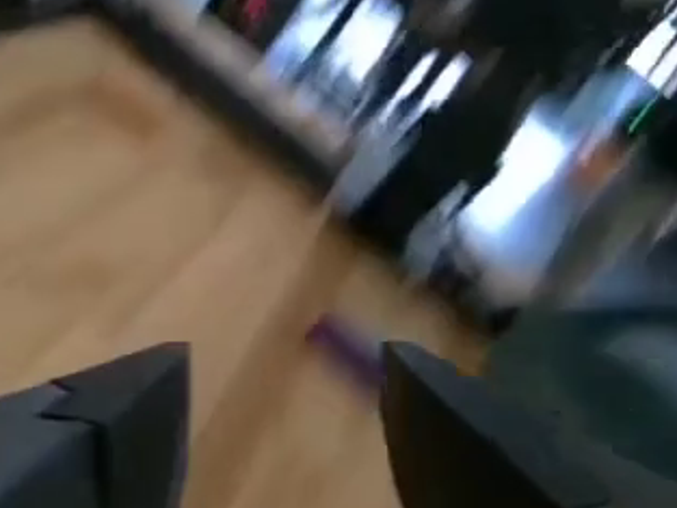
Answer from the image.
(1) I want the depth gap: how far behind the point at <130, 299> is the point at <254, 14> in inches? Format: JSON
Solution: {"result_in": 85.9}
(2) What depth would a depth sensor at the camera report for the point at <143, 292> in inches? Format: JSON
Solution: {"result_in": 17.7}
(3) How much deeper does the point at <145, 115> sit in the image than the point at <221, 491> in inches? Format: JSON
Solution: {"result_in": 9.0}
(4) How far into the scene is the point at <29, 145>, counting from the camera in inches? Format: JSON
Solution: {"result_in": 18.8}
